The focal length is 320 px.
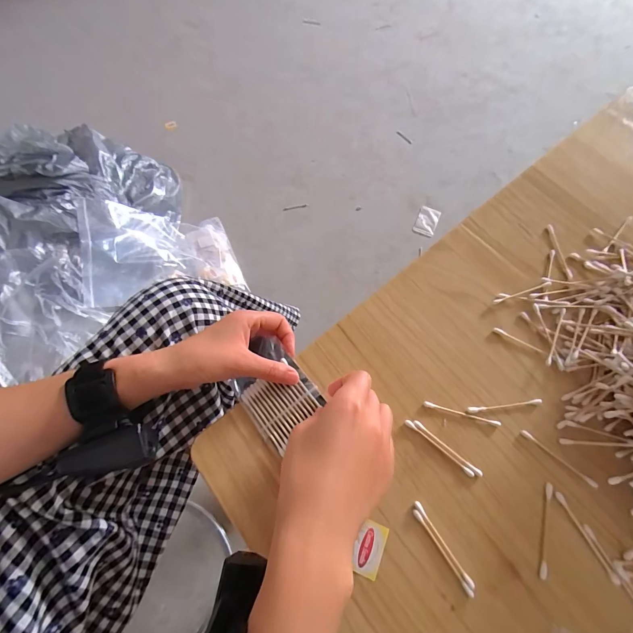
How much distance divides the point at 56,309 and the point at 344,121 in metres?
1.03

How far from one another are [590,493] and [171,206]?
102.6 cm

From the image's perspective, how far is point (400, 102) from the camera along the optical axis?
1.10 metres

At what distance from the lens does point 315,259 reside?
92.5 centimetres

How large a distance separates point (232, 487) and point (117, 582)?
15.7cm

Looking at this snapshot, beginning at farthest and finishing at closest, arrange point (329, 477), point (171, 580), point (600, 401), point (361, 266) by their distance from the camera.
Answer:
point (361, 266)
point (171, 580)
point (600, 401)
point (329, 477)

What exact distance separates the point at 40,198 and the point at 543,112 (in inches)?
57.72

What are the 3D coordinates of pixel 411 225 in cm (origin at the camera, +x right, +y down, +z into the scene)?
(28.8, -27.8, 97.6)

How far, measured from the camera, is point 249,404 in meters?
0.30

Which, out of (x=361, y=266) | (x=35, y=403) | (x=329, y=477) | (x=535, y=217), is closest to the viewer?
(x=329, y=477)

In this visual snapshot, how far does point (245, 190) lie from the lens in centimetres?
105.4

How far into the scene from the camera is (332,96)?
1193 mm

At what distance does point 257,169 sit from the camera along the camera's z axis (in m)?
1.08

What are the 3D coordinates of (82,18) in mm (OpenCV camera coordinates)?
(-941, -1195, 1286)

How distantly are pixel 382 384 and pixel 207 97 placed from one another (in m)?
1.23

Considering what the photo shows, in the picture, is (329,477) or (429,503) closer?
(329,477)

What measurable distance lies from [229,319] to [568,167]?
45.4 cm

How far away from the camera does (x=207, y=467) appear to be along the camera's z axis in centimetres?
29.0

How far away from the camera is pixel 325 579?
0.556 feet

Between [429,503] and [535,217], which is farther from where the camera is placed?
[535,217]

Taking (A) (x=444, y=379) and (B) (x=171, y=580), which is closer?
(A) (x=444, y=379)

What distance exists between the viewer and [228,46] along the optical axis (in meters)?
1.14

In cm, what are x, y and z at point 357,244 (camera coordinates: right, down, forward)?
(11.9, -20.9, 93.5)
